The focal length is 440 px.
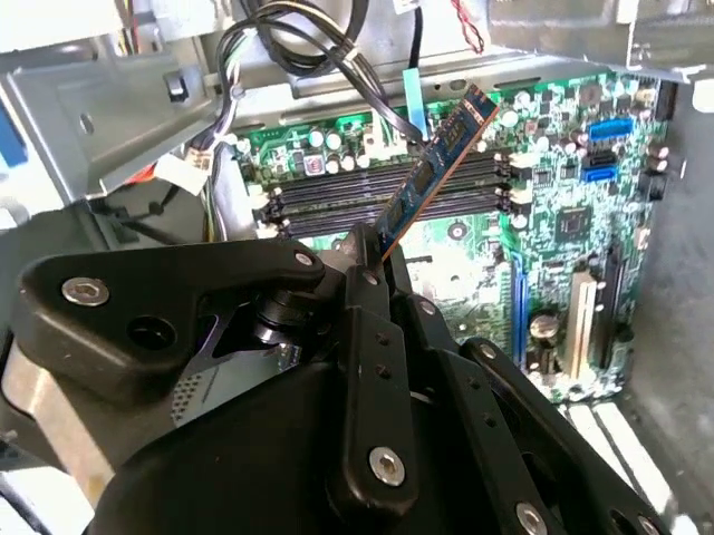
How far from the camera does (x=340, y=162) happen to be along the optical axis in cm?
24.9

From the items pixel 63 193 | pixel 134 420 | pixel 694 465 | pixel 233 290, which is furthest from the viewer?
pixel 694 465

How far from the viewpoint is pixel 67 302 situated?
0.208ft

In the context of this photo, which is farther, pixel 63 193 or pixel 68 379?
pixel 63 193

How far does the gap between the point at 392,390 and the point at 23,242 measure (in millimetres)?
242

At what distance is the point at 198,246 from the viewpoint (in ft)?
0.300

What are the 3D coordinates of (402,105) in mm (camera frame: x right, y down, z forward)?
(26, -92, 250)

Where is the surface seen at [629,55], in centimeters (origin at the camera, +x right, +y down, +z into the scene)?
(7.1, -5.5, 11.4)

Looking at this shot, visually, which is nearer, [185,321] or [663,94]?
[185,321]

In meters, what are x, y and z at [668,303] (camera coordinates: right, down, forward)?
(0.196, 0.023, 0.274)

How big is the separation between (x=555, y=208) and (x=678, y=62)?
168 millimetres

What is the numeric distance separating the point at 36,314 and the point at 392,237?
4.01 inches

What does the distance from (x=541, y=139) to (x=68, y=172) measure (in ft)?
0.740

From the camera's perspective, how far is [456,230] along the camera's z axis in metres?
0.280

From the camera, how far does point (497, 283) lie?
29.8cm

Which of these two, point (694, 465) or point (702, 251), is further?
point (694, 465)

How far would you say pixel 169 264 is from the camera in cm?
8.2

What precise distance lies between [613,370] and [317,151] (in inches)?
10.84

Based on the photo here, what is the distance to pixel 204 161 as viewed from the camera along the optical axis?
0.238 m

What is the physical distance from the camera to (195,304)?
7.7 cm

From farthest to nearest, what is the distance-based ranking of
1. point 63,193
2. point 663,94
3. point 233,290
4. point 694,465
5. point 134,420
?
point 694,465 > point 663,94 > point 63,193 > point 233,290 > point 134,420

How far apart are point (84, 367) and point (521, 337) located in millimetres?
294

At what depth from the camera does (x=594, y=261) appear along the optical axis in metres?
0.286
